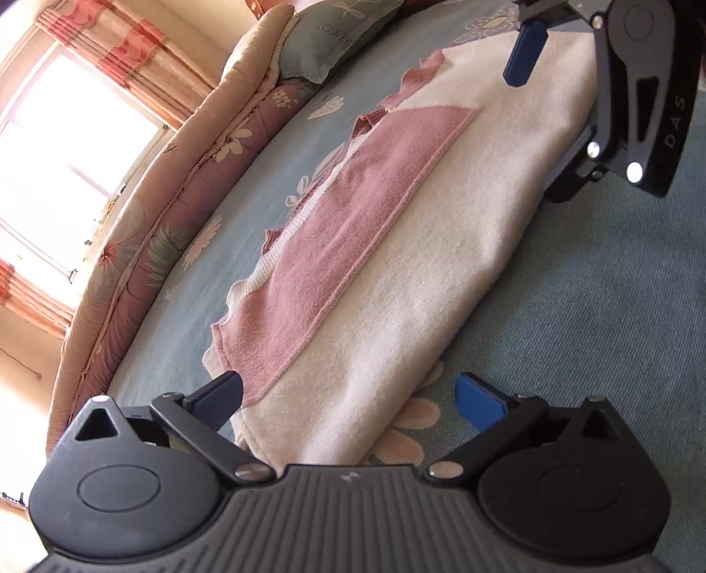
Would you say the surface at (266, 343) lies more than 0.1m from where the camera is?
Yes
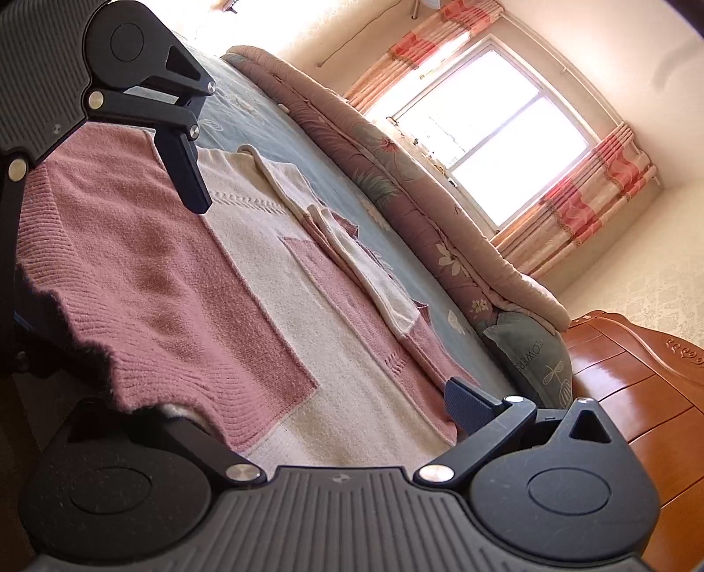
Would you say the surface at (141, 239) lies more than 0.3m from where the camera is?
No
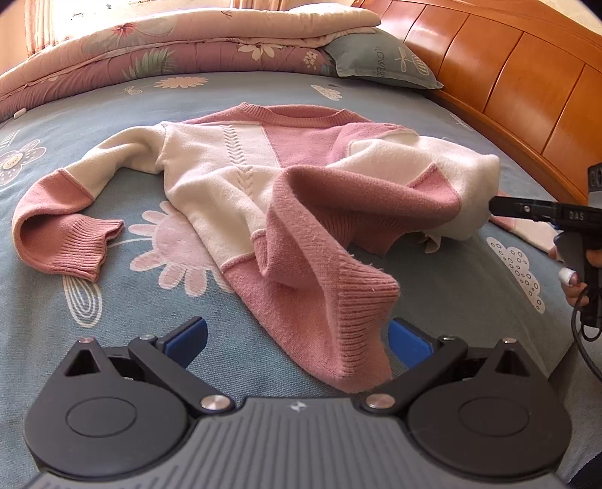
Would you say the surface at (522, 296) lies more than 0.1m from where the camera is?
Yes
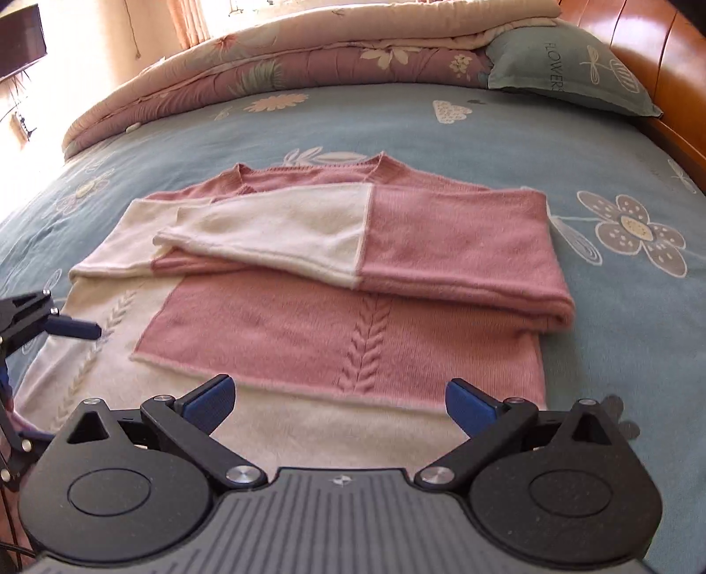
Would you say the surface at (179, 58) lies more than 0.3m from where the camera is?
Yes
